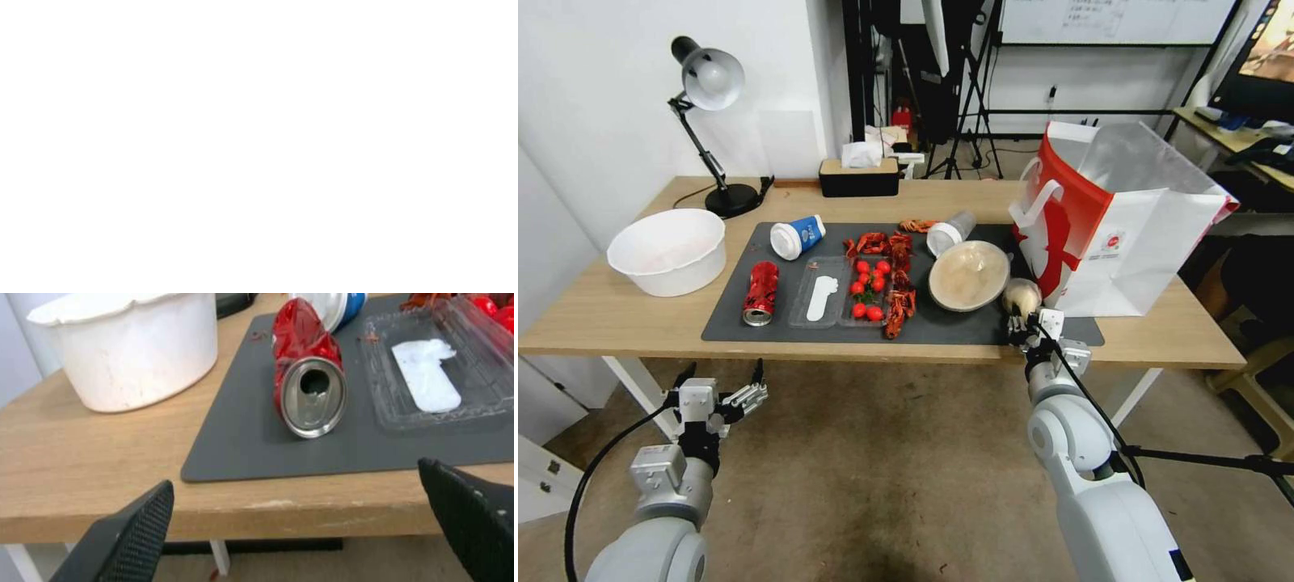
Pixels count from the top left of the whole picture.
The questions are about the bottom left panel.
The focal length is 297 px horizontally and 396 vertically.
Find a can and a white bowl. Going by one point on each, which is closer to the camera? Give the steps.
Can: pixel (305, 375), depth ≈ 23.5 cm
White bowl: pixel (135, 335), depth ≈ 31.2 cm
Compare the depths: 23.5 < 31.2
Answer: can
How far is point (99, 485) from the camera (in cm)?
27.1
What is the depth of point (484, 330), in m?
0.277
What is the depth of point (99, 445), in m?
0.320
